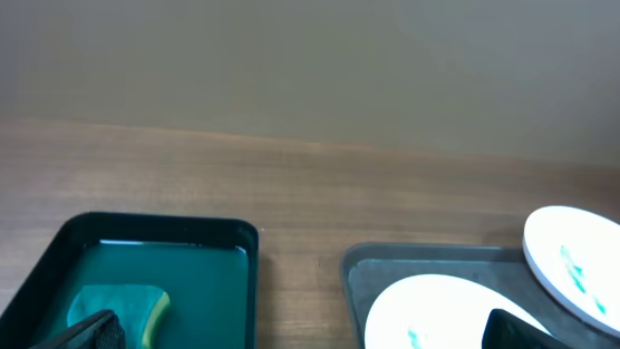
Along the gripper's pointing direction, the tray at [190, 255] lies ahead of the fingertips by 0.24 m.
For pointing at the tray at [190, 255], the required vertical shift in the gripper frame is down.
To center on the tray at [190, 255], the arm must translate left.
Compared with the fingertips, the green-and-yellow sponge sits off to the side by 0.13 m to the left.
